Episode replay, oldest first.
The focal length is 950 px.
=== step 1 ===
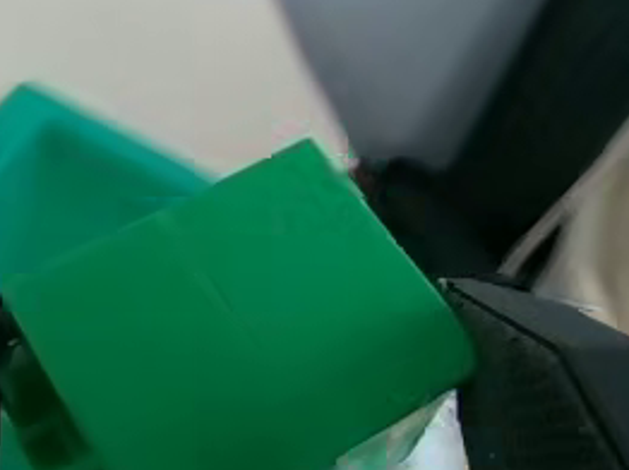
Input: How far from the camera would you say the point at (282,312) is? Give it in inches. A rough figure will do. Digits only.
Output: 4
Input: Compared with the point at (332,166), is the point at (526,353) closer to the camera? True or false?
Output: true
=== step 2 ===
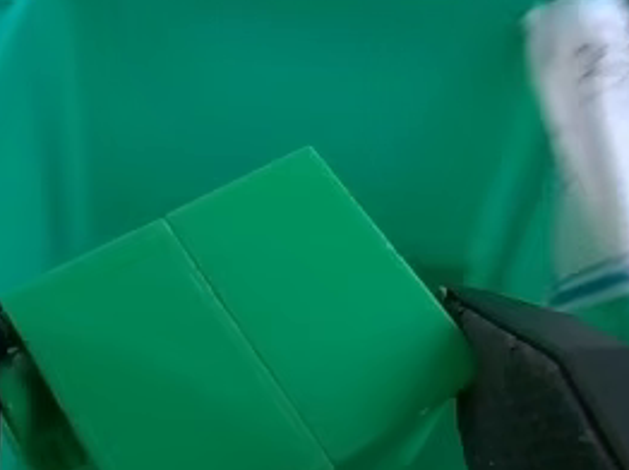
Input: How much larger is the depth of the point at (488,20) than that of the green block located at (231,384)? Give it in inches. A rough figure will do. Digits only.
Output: 4
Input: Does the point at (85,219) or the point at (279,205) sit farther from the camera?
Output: point at (85,219)
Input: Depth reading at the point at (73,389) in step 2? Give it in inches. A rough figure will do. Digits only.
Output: 4
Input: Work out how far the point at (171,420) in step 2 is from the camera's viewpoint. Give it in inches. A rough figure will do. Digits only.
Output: 4
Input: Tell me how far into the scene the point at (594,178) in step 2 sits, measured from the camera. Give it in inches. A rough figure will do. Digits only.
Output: 6
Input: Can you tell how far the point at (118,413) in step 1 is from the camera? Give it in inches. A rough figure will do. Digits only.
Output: 4
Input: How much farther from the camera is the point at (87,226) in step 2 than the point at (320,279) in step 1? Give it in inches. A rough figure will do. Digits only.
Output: 5
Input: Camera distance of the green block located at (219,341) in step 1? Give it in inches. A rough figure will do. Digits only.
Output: 4
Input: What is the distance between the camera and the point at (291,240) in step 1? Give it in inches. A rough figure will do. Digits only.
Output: 4
